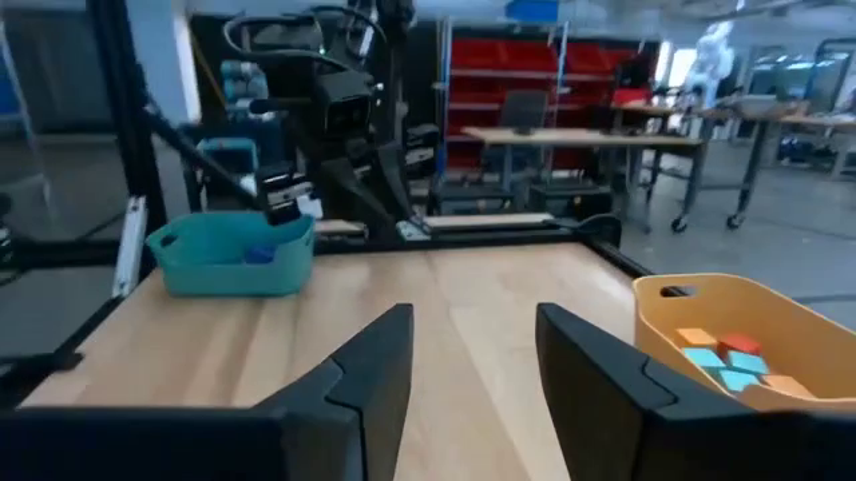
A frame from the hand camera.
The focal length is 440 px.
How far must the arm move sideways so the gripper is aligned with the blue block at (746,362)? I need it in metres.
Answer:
It's 0.293 metres to the right.
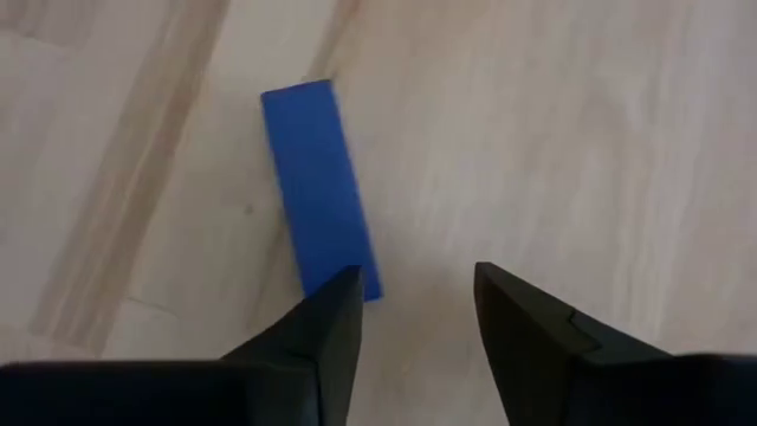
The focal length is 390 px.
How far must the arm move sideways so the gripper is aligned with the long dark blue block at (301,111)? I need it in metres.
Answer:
It's 0.037 metres to the left.
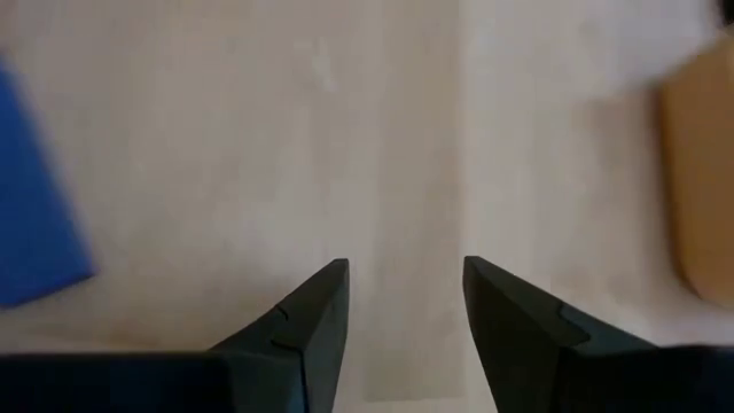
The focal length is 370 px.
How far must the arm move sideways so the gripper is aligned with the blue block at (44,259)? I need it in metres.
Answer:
It's 0.107 metres to the left.
